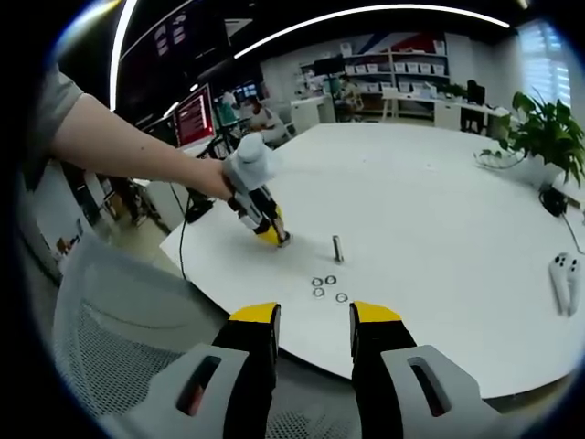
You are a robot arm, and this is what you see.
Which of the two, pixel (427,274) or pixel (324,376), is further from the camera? Pixel (427,274).
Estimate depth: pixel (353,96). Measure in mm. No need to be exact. 3654 millimeters.
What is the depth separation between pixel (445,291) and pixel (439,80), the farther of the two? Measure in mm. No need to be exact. 2689 millimeters.
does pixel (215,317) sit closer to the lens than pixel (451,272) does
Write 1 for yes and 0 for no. 0
